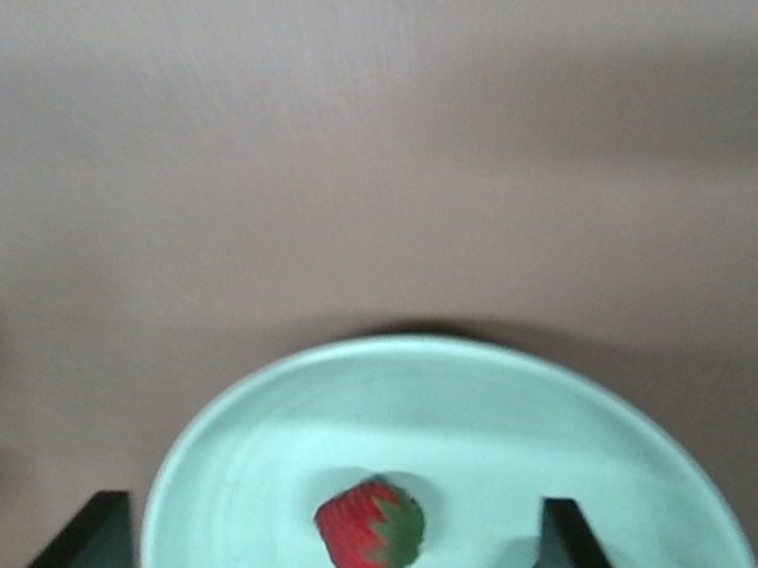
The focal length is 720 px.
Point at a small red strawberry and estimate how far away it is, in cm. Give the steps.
Position in the image: (369, 528)
Opposite edges: (331, 556), (419, 509)
Apparent size = √((419 - 331)² + (556 - 509)²) = 100 px
Real size ≈ 3.3 cm
Distance = focal length · real size / apparent size = 720 · 3.3 / 100 = 23.8 cm
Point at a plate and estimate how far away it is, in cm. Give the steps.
Position in the image: (484, 428)
Opposite edges: (144, 520), (734, 520)
Apparent size = 734 - 144 = 590 px
Real size ≈ 18.3 cm
Distance = focal length · real size / apparent size = 720 · 18.3 / 590 = 22.3 cm
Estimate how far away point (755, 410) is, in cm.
21.6
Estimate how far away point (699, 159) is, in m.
0.199
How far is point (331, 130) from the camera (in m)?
0.217
